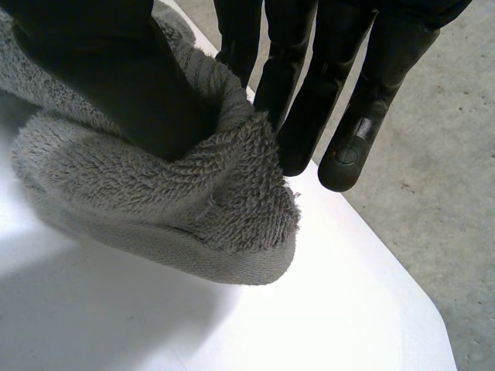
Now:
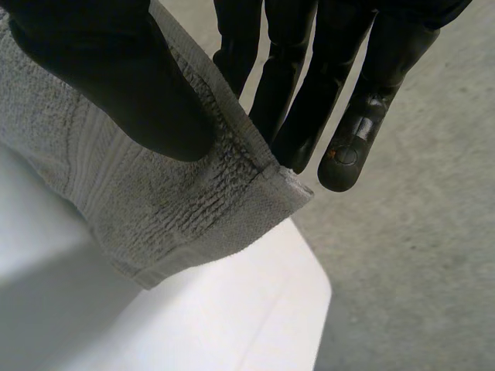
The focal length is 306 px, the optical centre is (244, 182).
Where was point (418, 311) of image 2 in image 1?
out of view
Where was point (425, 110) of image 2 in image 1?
out of view
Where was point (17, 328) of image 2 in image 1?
out of view
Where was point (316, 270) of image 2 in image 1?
[420, 295]
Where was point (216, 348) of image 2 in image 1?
out of view
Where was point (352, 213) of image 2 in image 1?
[456, 218]
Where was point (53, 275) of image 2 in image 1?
[135, 345]
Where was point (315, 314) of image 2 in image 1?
[443, 354]
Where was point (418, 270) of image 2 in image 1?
out of view
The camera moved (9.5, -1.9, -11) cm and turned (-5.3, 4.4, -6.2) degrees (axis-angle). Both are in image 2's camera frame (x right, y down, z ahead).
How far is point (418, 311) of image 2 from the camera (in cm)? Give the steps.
In image 1: out of view, so can't triangulate
Estimated depth ≈ 69.6 cm
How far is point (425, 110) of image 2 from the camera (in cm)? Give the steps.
In image 1: out of view, so can't triangulate
Estimated depth ≈ 60.9 cm
